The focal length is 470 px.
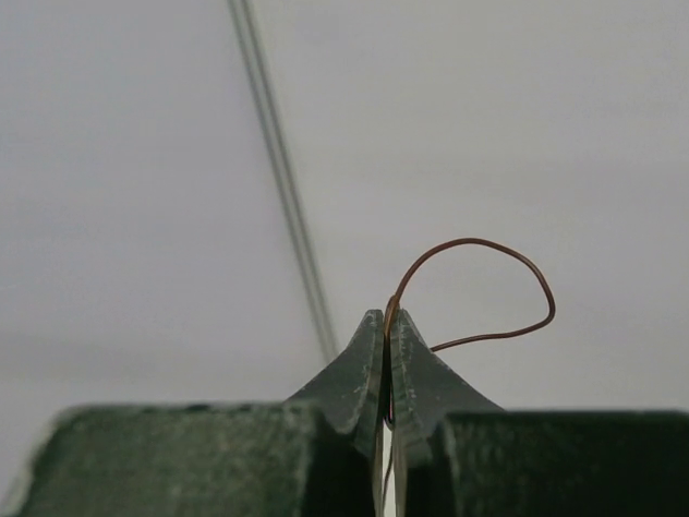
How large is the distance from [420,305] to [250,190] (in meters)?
0.358

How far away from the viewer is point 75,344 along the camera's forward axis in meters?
0.712

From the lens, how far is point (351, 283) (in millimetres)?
890

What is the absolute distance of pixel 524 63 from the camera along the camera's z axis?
486 millimetres

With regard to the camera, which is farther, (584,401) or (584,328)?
(584,401)

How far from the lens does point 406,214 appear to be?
2.323 feet

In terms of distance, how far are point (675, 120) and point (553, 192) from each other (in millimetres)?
143

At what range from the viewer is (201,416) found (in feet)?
0.110

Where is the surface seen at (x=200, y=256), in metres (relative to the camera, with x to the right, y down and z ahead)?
(-0.238, -0.003, 0.810)

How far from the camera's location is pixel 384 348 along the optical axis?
0.110 m

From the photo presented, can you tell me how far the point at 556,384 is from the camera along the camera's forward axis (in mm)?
630

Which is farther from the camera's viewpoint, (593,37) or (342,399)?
(593,37)

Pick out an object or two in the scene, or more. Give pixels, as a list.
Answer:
- dark brown wire (470, 241)

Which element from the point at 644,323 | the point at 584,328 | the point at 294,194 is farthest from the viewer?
the point at 294,194

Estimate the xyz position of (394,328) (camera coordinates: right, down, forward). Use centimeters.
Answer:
(1.3, 1.8, 12.3)

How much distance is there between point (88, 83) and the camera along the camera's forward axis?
2.173ft

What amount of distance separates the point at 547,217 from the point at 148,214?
57.4cm

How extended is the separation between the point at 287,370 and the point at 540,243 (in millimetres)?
599
